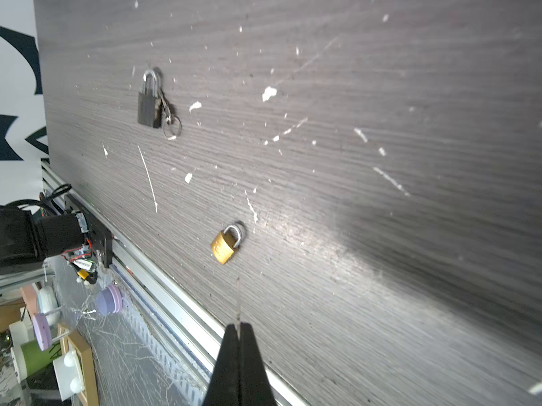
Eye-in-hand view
Question: Tell me the distance from the viewpoint to the point at x=328, y=12. Answer in centimeters. No need to be exact. Don't use digits.
Answer: thirteen centimetres

Question: which of the point at x=178, y=392 and the thin key near x=237, y=301 does the camera see from farther away
Answer: the point at x=178, y=392

Question: Give the depth of the point at x=300, y=220 relative to the camera. Answer in centimeters. No need to be exact. Don't use digits.
Answer: sixteen centimetres

Question: Tell me the distance from the viewpoint to the small brass padlock near x=225, y=246. Answer in centimeters. No need to be exact. Don't use digits.
Answer: eighteen centimetres

Question: How far off is the thin key near x=237, y=301 from the small brass padlock near x=225, y=246 (centimeters)? No need to be exact. Don't use digits.
Answer: five centimetres

